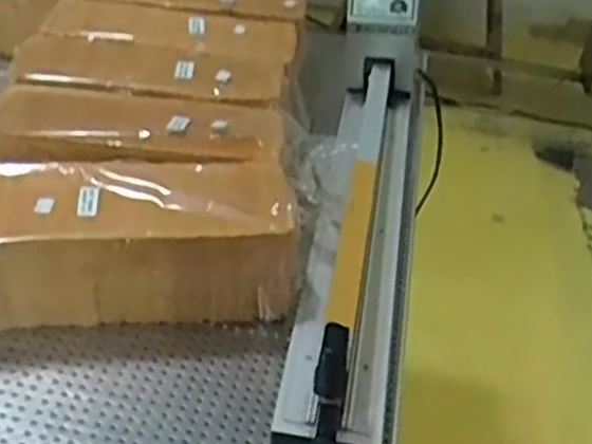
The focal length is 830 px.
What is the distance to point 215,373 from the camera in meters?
0.833

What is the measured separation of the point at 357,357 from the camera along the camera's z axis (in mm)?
805

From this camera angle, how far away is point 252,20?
1.206 m

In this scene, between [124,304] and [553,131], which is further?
[553,131]

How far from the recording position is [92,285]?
81.9 centimetres

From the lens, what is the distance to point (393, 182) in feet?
3.330

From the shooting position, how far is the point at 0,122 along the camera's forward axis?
0.914 meters

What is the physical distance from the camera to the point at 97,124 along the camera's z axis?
3.099 feet

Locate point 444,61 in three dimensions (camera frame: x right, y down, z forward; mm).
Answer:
(463, -499, 2600)

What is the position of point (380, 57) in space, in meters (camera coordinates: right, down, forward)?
(0.121, -0.237, 1.202)

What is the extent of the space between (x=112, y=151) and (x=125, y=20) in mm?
298

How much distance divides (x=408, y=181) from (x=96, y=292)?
1.390ft

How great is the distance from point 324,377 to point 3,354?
0.335 metres

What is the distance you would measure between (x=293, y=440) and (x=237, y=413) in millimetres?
74

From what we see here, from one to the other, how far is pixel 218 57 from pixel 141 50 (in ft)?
0.331

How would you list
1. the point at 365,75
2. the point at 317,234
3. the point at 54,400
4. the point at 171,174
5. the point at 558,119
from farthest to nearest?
the point at 558,119
the point at 365,75
the point at 317,234
the point at 171,174
the point at 54,400

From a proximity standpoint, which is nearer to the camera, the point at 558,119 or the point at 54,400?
the point at 54,400

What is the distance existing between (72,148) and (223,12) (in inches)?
16.94

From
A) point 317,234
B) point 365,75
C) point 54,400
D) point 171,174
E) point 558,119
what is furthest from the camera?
point 558,119

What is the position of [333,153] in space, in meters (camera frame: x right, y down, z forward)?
(0.045, -0.083, 1.009)

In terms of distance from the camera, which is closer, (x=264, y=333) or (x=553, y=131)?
(x=264, y=333)

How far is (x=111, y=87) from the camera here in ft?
3.310

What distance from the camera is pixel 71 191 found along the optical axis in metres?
0.826
